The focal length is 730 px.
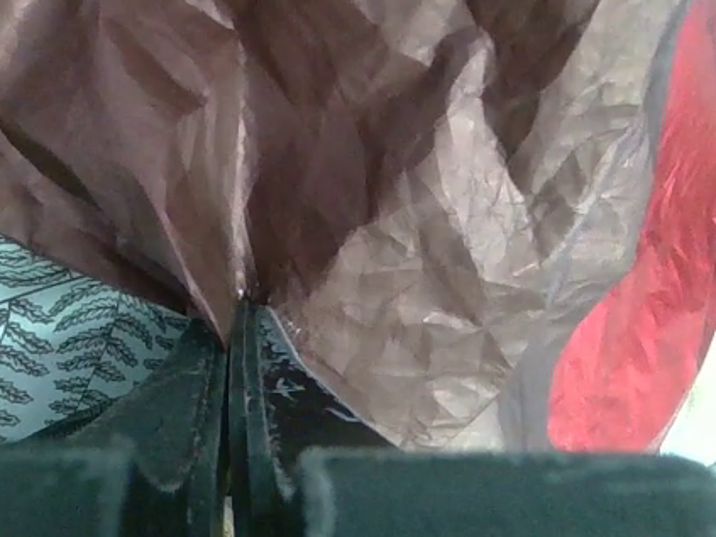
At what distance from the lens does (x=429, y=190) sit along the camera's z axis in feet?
0.451

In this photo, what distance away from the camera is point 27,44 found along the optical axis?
0.108 metres

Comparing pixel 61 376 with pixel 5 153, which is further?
pixel 61 376

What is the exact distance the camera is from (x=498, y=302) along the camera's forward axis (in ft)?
0.522

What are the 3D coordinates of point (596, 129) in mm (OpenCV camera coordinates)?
(46, -27, 149)

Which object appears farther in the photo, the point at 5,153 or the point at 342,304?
the point at 342,304

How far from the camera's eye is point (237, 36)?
127 mm

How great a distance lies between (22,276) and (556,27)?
106mm

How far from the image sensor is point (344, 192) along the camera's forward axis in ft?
0.449

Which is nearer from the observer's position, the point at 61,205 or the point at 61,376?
the point at 61,205

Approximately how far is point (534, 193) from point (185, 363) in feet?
0.268

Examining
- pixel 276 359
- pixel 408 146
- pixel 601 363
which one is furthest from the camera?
pixel 601 363

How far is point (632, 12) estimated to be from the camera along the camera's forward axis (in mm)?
135

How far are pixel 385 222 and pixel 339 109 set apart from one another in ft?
0.075

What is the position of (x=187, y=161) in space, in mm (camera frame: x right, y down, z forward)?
(-29, -18, 119)

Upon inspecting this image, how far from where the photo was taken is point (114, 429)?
0.260ft

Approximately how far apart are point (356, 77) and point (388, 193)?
0.022 m

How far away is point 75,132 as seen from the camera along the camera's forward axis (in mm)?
112

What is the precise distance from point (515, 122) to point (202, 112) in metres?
0.059

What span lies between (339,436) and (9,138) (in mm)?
72

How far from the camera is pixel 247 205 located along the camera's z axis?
13.2 cm

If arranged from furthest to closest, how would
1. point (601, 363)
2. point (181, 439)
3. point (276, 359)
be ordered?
point (601, 363) → point (276, 359) → point (181, 439)

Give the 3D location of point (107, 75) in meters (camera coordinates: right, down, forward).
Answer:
(-0.041, -0.032, 0.114)
